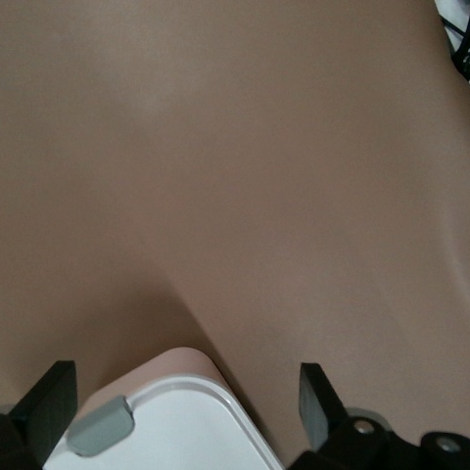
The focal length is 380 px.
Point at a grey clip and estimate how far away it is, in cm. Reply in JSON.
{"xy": [101, 426], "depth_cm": 34.5}
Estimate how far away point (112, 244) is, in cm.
48.2
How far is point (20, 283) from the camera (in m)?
0.485
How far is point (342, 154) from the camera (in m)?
0.476
